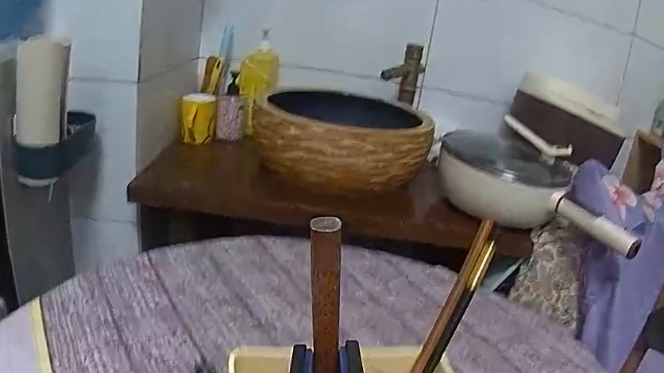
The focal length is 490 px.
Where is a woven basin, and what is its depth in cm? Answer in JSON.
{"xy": [344, 144], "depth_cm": 85.2}
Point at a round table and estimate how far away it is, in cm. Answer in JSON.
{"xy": [133, 335], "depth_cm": 50.0}
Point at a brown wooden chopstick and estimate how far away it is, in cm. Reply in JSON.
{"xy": [326, 271], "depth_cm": 10.7}
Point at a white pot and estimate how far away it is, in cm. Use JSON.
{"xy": [502, 184], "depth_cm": 84.0}
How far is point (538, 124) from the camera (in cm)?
103.4
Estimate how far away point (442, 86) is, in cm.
121.6
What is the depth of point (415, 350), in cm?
32.4
